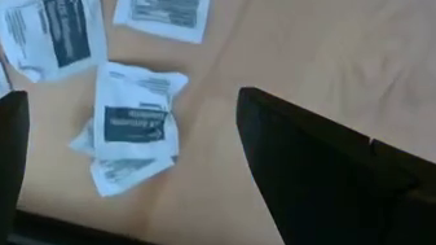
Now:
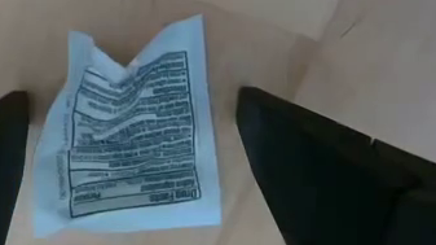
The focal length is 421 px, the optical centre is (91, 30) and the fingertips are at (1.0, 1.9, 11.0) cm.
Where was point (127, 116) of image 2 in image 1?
out of view
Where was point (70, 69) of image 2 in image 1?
out of view
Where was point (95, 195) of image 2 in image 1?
[145, 12]
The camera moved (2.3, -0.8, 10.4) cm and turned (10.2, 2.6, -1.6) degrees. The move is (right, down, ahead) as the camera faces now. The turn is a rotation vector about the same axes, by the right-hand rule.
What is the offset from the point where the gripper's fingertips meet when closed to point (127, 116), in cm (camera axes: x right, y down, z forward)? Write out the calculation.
Same point in image 1: out of view, so can't triangulate
Estimated depth ≈ 10.3 cm
Right of the camera = (x - centre x) * depth / focal length = (127 - 91) * 10.3 / 421 = 0.9 cm
Down from the camera = (y - centre y) * depth / focal length = (116 - 30) * 10.3 / 421 = 2.1 cm
Offset = (right, down, depth) - fingertips = (0.9, 2.1, 10.3) - (1.0, 1.9, 11.0) = (-0.1, 0.2, -0.7) cm
Between the fingers? yes
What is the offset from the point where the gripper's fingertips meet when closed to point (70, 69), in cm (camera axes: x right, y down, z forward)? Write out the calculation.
Same point in image 1: out of view, so can't triangulate
Estimated depth ≈ 10.2 cm
Right of the camera = (x - centre x) * depth / focal length = (70 - 91) * 10.2 / 421 = -0.5 cm
Down from the camera = (y - centre y) * depth / focal length = (69 - 30) * 10.2 / 421 = 0.9 cm
Offset = (right, down, depth) - fingertips = (-0.5, 0.9, 10.2) - (1.0, 1.9, 11.0) = (-1.5, -1.0, -0.8) cm
Between the fingers? maybe
